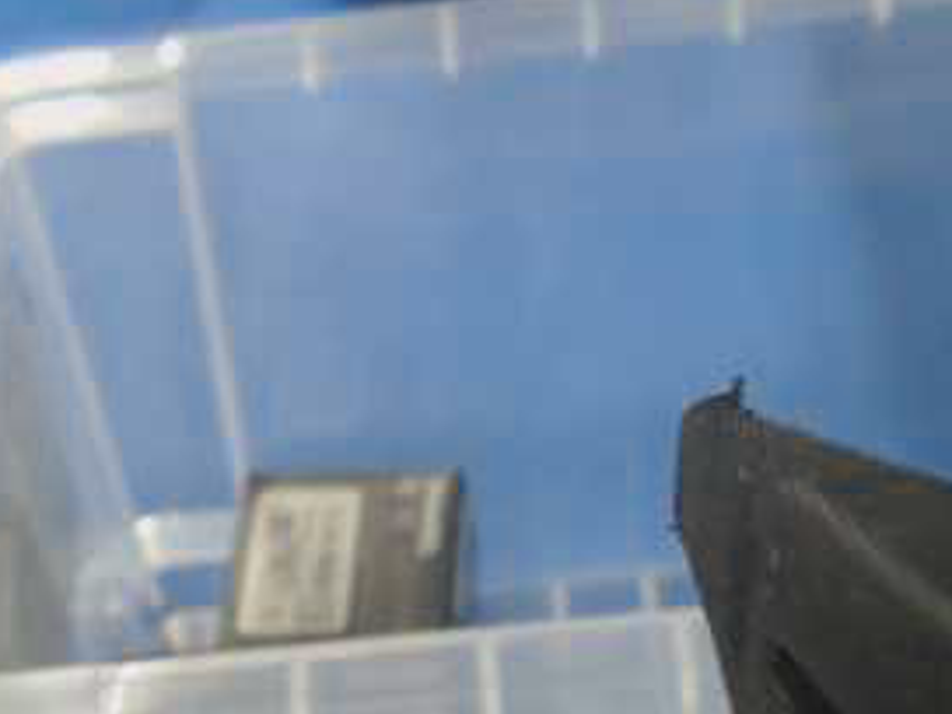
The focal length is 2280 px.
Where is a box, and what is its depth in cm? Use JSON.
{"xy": [348, 558], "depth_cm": 52.3}
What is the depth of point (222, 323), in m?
0.531
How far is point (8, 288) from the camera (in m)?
0.489
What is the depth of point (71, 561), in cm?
51.7
